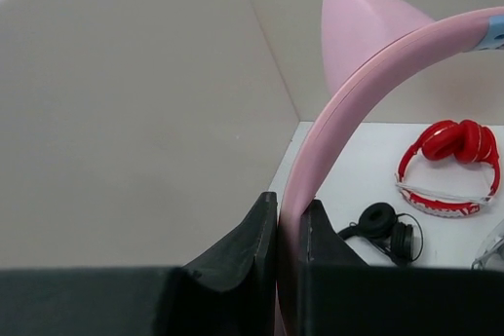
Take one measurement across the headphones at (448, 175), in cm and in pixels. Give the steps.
Physical size ≈ 18.0 cm
Edges: (448, 120), (448, 216)
Size in pixels = 216 - 120 = 96 px
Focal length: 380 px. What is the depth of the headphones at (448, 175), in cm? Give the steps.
Distance from the camera = focal length × physical size / size in pixels = 380 × 18.0 / 96 = 71.2 cm
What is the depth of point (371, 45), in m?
0.134
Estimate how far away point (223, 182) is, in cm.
69.7
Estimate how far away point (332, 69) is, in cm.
15.0
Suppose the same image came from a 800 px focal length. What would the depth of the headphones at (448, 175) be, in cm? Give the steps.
Distance from the camera = focal length × physical size / size in pixels = 800 × 18.0 / 96 = 150.0 cm
